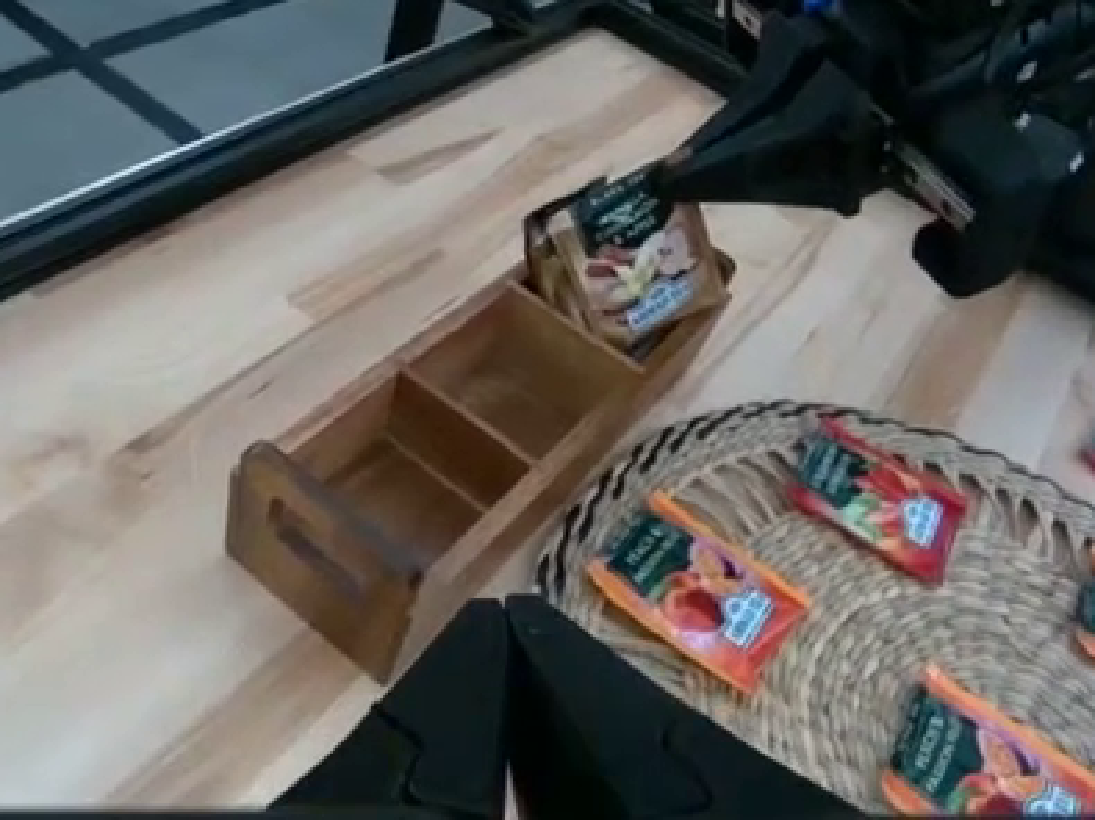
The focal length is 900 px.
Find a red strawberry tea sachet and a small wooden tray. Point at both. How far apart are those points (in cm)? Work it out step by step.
Red strawberry tea sachet: at (894, 505), depth ≈ 40.7 cm
Small wooden tray: at (406, 508), depth ≈ 35.5 cm
Offset across the image ≈ 22.1 cm
Depth offset = 40.7 − 35.5 = 5.2 cm
Straight-line distance = √(offset across the image² + depth offset²) = √(22.1² + 5.2²) = 22.7 cm
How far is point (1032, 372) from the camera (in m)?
0.52
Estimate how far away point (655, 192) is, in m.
0.37
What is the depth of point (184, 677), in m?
0.30
